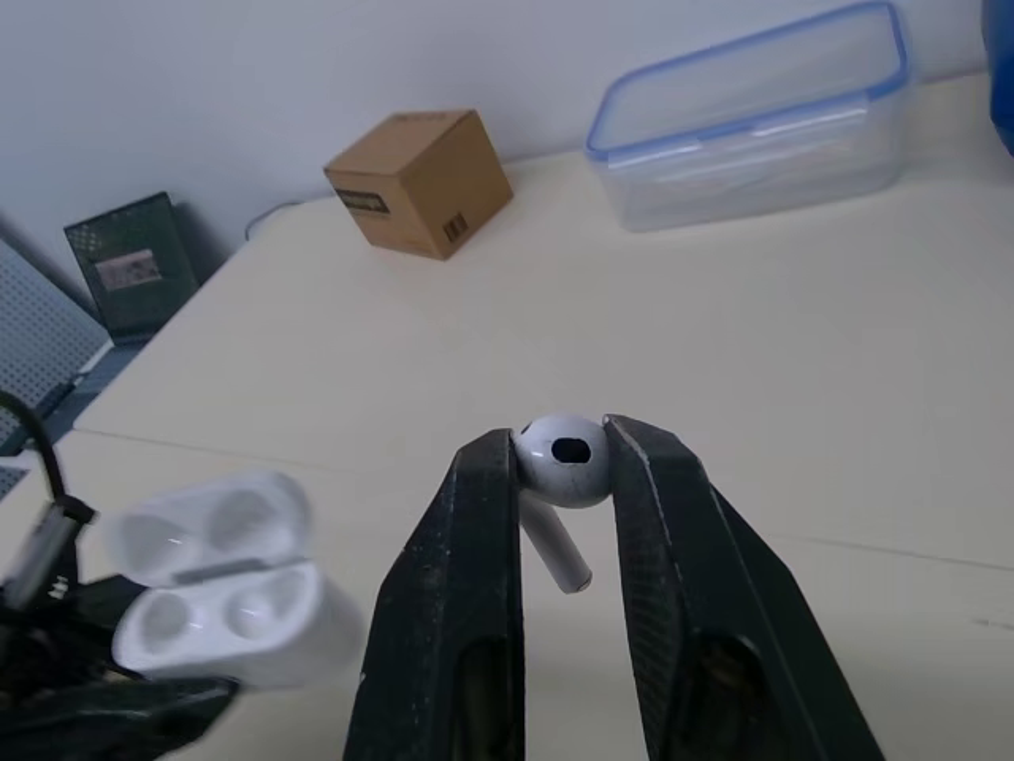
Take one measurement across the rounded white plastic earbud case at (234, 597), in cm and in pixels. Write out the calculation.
Real span ≈ 4.2 cm
Edges: (229, 479), (239, 680)
Span in pixels = √((239 − 229)² + (680 − 479)²) = 201 px
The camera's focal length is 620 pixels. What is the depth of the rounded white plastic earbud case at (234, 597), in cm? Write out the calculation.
Depth = focal length × real span / span in pixels = 620 × 4.2 / 201 = 13.0 cm
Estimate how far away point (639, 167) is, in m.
0.42
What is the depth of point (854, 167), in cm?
38.4
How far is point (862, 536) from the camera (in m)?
0.25
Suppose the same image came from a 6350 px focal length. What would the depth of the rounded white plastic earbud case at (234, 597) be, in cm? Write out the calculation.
Depth = focal length × real span / span in pixels = 6350 × 4.2 / 201 = 132.7 cm
